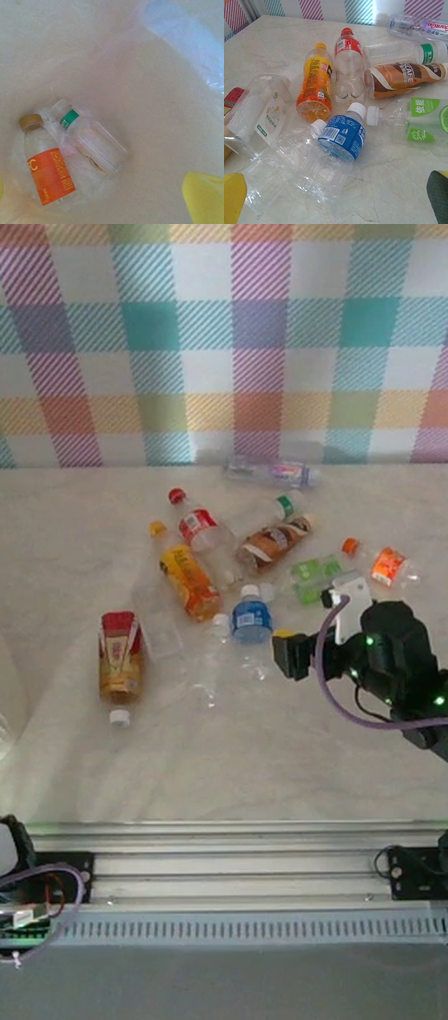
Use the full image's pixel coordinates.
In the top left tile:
the orange-labelled bottle at (50, 173) horizontal offset from tool tip: 6.5 centimeters left
the green-banded bottle at (94, 145) side-to-side offset from the jaws: 0.7 centimeters right
jaw tips to the orange-labelled bottle at (50, 173) forward along the approach axis: 15.2 centimeters
the green-banded bottle at (94, 145) distance from viewpoint: 34.5 centimeters
